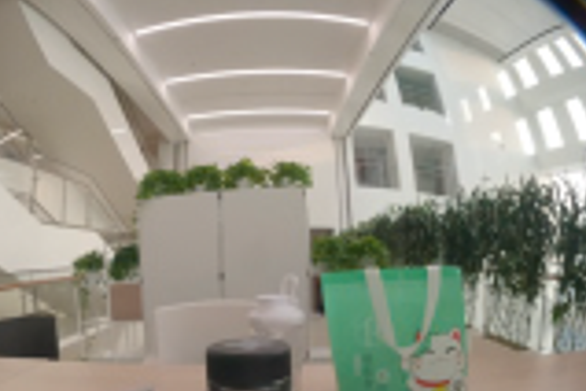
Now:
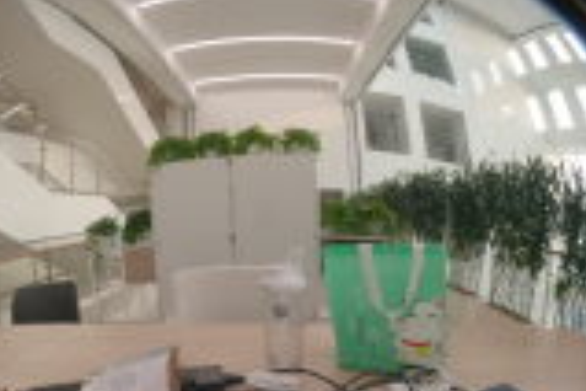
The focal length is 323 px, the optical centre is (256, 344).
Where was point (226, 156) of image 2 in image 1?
[216, 190]
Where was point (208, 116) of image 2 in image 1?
[200, 152]
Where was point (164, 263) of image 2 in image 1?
[150, 301]
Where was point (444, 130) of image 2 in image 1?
[433, 163]
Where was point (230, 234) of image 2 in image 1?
[219, 271]
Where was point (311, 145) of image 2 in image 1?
[302, 179]
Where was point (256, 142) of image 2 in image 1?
[246, 175]
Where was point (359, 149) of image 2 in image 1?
[348, 186]
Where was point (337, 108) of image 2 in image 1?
[327, 145]
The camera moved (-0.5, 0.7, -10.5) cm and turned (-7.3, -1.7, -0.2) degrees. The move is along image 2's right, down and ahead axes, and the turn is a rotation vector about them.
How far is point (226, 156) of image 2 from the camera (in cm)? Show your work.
In image 1: (216, 190)
Lens distortion: too large to triangulate
Depth ≈ 262.7 cm
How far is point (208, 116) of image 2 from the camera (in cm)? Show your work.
In image 1: (200, 152)
Lens distortion: too large to triangulate
Depth ≈ 631.3 cm
